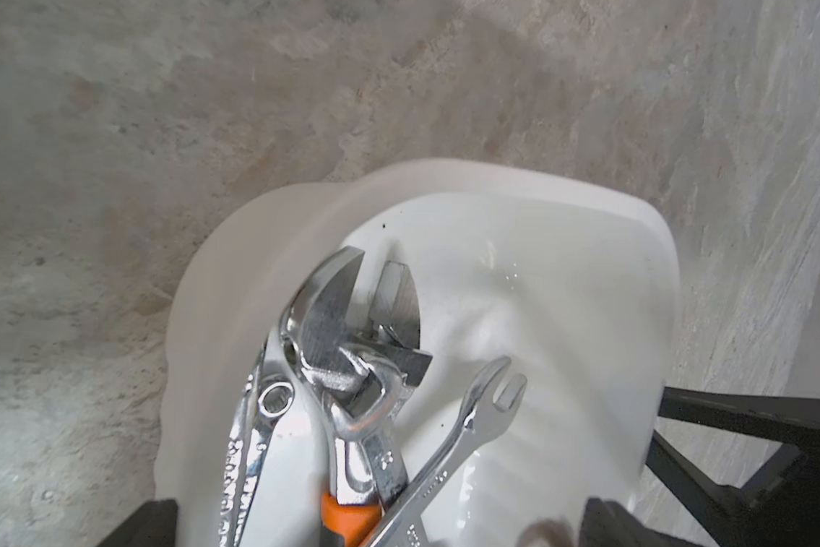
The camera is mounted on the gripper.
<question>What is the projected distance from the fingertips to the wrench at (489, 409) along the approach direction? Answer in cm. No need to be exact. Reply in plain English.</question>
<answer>The gripper's remaining advance to be level with the wrench at (489, 409) is 7 centimetres.</answer>
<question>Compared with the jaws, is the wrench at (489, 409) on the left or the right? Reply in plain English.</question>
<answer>Measured against the claw, the wrench at (489, 409) lies right.</answer>
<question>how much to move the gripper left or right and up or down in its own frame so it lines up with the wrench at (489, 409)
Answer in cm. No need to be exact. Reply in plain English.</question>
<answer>Aligning the claw with the wrench at (489, 409) in the gripper's own frame takes 4 centimetres right and 5 centimetres down.</answer>
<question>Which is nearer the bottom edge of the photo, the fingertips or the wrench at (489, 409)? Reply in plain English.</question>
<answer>The fingertips are nearer the bottom of the photo than the wrench at (489, 409).</answer>
